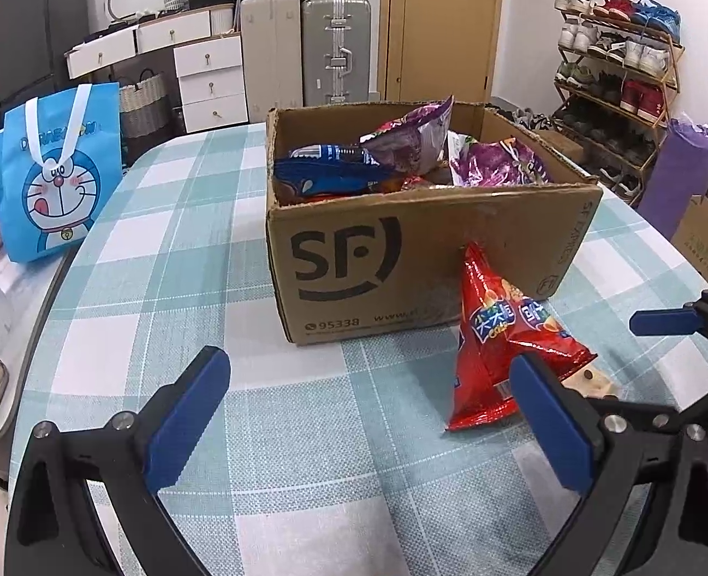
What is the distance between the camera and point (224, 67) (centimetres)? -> 152.4 centimetres.
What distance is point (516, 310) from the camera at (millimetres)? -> 162 millimetres.
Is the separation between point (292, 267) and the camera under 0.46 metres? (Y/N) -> Y.
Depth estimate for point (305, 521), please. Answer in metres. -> 0.162 metres.
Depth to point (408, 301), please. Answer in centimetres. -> 22.9 centimetres.
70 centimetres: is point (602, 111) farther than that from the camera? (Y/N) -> Y.
